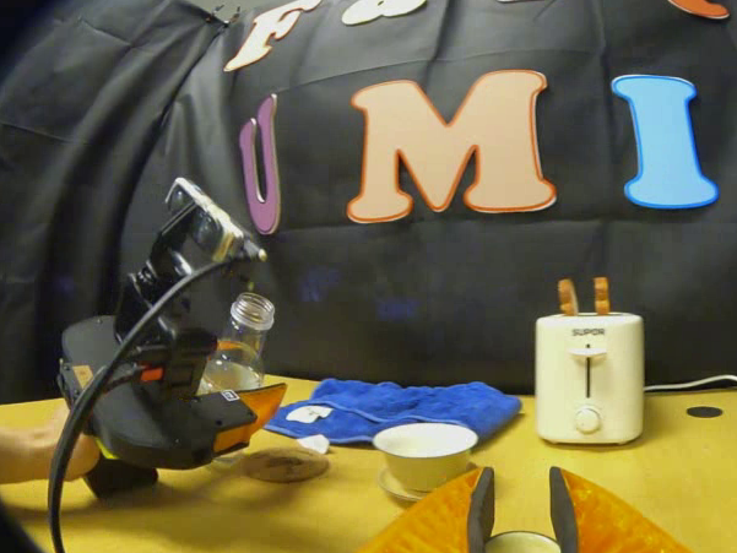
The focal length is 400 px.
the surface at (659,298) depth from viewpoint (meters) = 0.50
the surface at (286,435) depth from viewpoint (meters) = 0.50
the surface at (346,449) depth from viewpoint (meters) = 0.45
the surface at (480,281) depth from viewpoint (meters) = 0.66
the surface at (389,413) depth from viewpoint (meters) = 0.52
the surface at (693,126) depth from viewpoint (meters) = 0.47
